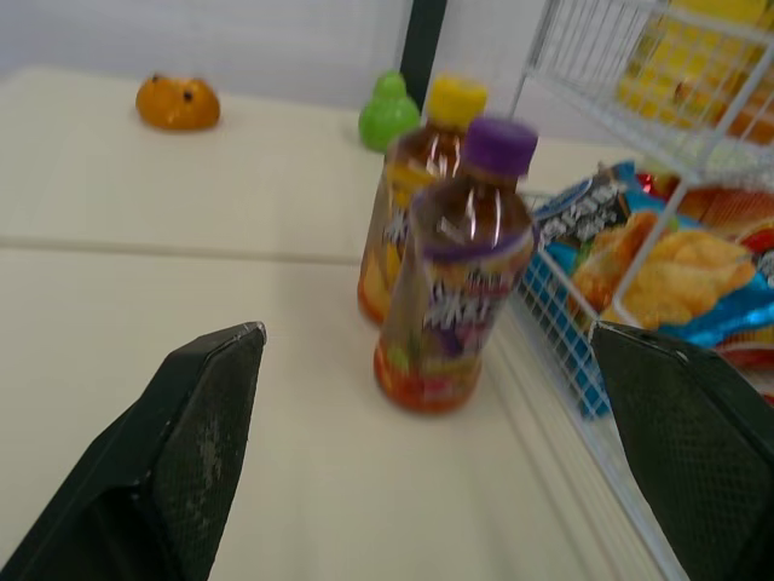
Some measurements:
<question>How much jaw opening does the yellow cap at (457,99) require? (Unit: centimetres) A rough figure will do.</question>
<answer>3 cm.</answer>
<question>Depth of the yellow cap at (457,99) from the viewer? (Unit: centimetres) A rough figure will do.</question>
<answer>24 cm.</answer>
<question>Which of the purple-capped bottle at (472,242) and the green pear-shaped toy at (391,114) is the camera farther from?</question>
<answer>The green pear-shaped toy.</answer>
